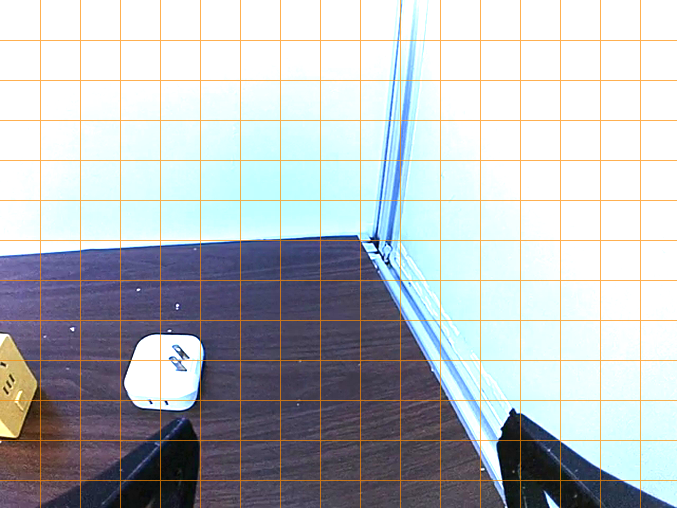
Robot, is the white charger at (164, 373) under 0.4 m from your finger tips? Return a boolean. true
